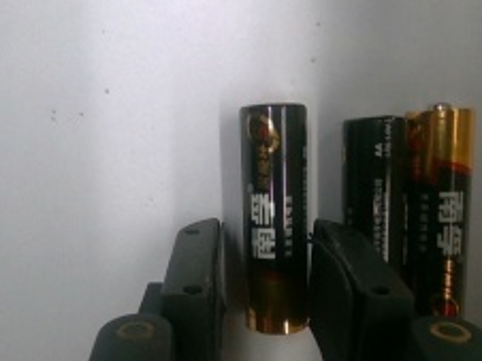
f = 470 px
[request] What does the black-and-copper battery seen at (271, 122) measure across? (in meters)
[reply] about 0.012 meters
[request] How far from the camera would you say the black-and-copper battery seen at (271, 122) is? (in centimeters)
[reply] about 8.2 centimeters
